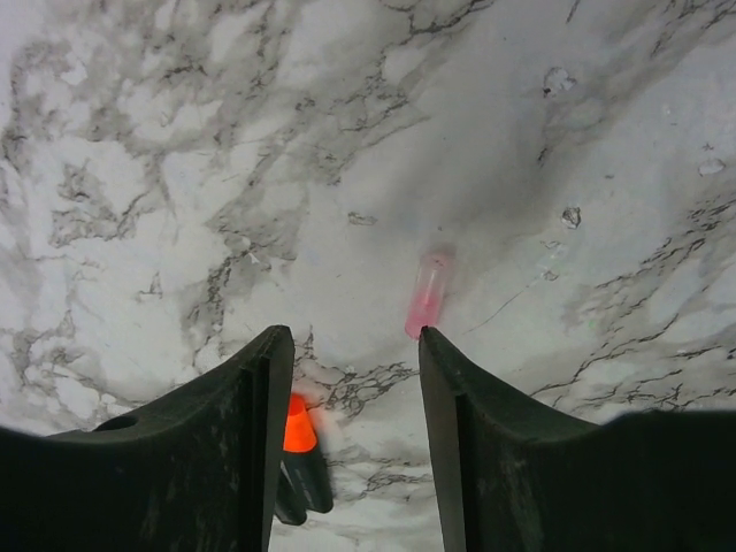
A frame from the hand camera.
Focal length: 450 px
Told to pick the object farther right in the photo, which should the robot choose: the orange-ended pen near (305, 465) or the pink pen near (435, 265)?

the pink pen

If the robot finishes with the orange-ended pen near (305, 465) and moves on to the pink pen near (435, 265), is its sideways motion in the image to the right or left?

right

If the two objects were actually the same size, which would look bigger in the image, the pink pen near (435, 265) or the orange-ended pen near (305, 465)?

the pink pen

